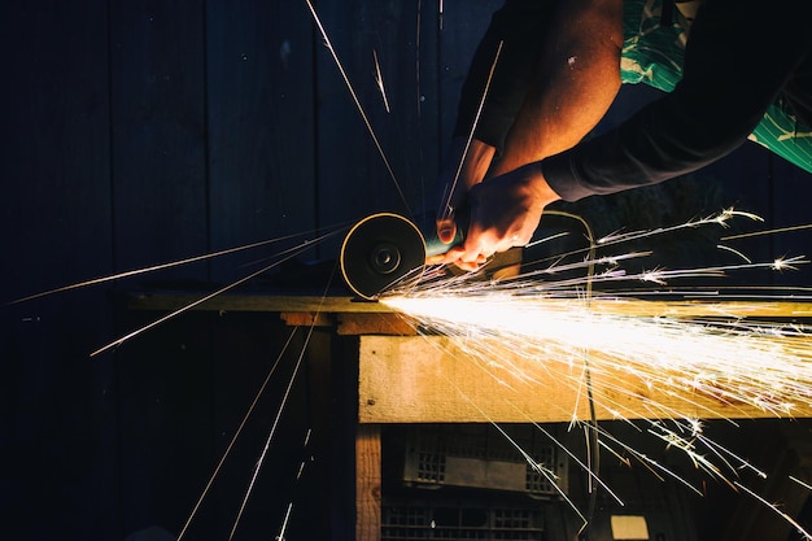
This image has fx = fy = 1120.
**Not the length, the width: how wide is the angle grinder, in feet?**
0.4 ft

